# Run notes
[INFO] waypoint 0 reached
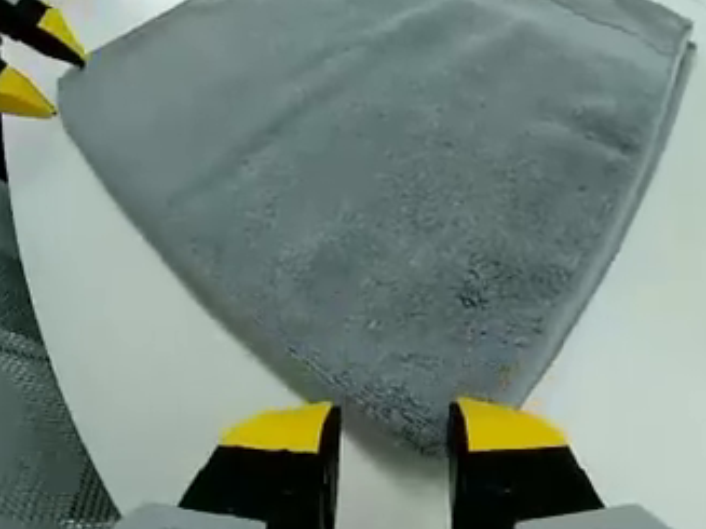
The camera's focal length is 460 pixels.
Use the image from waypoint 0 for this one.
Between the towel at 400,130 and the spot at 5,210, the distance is 25cm.
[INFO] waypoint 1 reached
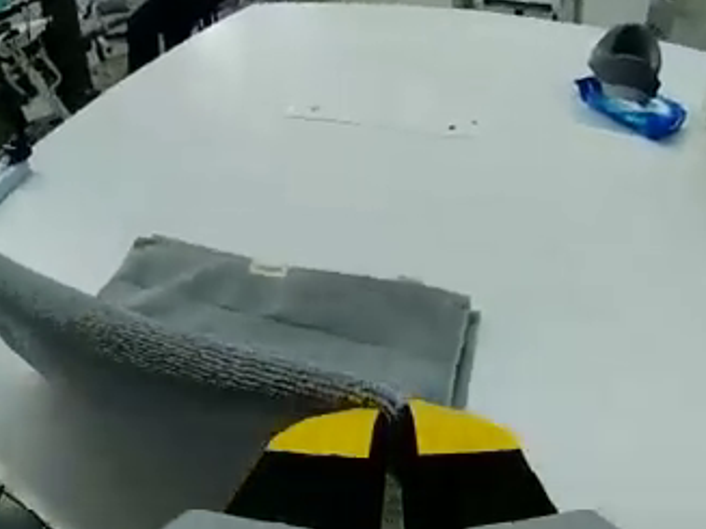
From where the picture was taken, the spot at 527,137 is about 54cm away.
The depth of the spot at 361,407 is 12cm.
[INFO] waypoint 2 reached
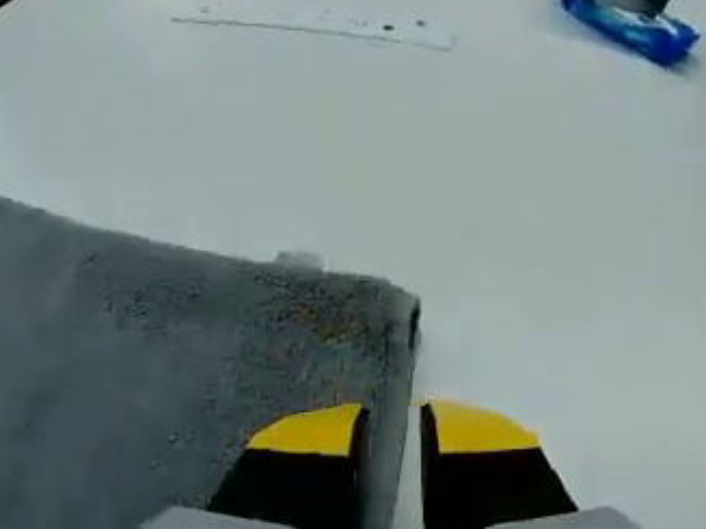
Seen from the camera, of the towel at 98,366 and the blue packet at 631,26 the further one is the blue packet.
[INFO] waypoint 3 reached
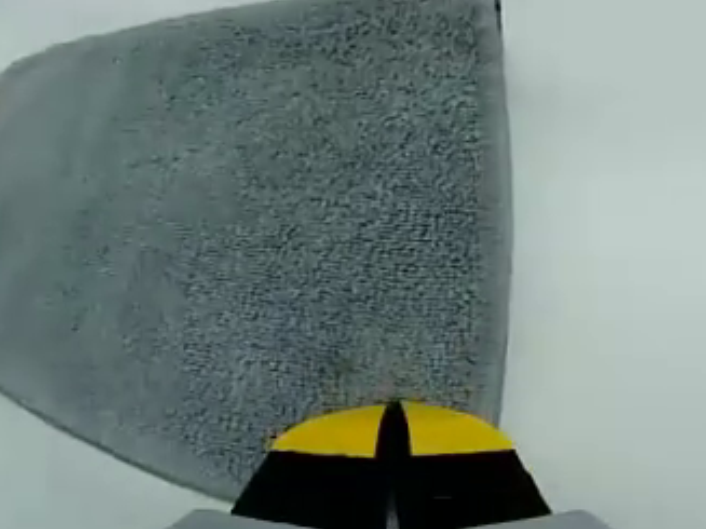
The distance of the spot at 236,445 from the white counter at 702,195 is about 17cm.
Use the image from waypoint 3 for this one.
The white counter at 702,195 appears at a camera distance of 13cm.
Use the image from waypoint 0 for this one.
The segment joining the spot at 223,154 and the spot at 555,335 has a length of 18cm.
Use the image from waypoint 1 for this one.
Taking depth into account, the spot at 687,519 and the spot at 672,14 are 415cm apart.
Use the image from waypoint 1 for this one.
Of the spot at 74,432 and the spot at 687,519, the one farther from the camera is the spot at 74,432.
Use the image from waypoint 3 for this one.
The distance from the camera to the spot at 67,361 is 14cm.
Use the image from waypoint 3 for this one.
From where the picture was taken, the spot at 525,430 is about 12cm away.
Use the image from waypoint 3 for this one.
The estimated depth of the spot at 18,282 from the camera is 15cm.
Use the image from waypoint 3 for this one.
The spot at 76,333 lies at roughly 14cm from the camera.
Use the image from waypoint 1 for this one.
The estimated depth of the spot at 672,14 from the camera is 270cm.
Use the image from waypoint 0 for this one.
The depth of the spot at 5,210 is 23cm.
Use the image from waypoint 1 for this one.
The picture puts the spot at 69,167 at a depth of 58cm.
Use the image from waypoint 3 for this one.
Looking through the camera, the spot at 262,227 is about 13cm away.
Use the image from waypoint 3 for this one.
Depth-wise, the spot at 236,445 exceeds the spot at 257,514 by 5cm.
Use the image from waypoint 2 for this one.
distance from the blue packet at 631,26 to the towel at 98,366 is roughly 54cm
